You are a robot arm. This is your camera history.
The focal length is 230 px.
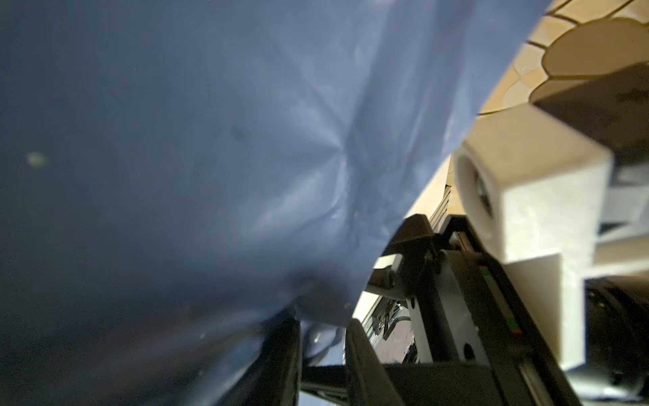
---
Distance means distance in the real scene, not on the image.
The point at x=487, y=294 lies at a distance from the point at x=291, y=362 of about 9.1cm.
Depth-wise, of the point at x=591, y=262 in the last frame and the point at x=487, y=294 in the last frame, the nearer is the point at x=591, y=262 in the last frame.
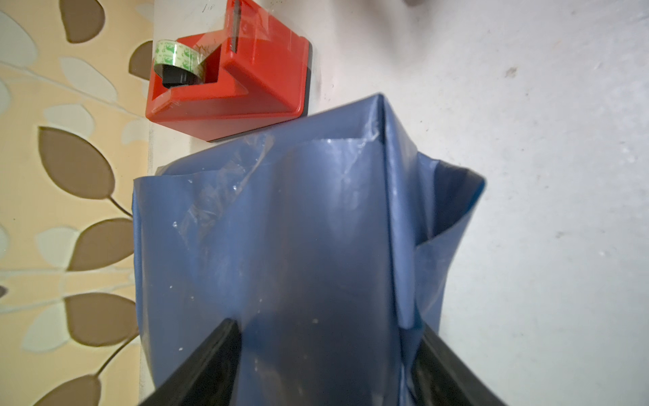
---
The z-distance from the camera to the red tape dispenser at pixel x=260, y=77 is 15.6cm.
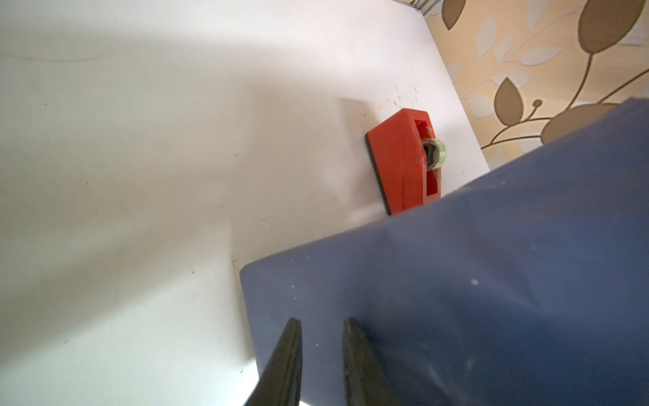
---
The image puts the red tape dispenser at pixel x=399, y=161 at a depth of 27.9cm.
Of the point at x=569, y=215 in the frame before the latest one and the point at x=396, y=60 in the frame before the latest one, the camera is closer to the point at x=569, y=215 in the frame before the latest one.
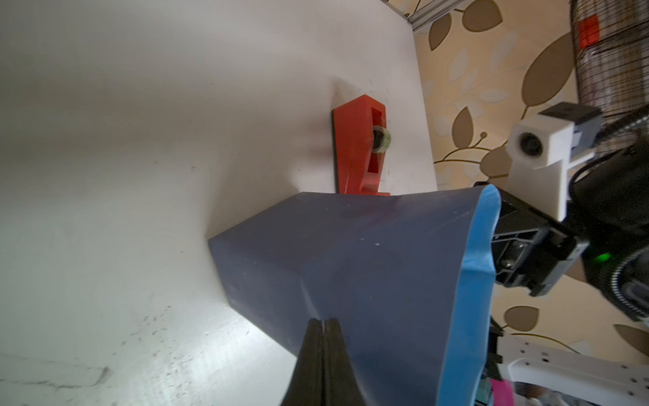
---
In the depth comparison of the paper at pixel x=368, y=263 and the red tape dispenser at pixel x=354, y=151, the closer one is the paper.
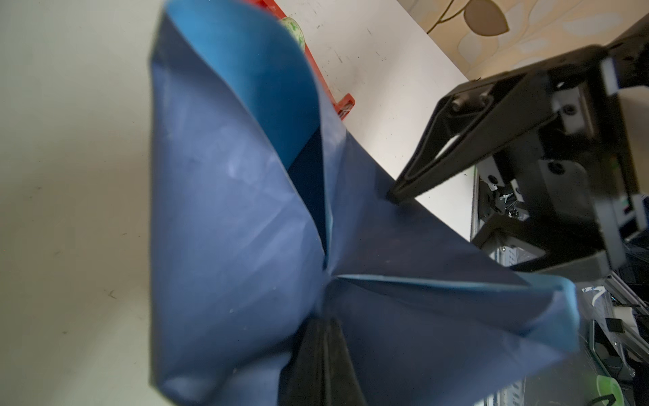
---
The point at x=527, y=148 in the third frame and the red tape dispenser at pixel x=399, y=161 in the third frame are 53.5cm apart.
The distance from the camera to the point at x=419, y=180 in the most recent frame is 12.7cm.
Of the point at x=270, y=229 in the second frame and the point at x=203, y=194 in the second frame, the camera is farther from the point at x=203, y=194 in the second frame.
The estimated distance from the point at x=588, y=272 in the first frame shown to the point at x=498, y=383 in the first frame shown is 4.7cm.
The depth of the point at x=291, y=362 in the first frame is 7.4cm.
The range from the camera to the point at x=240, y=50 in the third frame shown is 23.2cm.
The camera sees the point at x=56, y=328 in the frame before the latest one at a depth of 14.9cm.
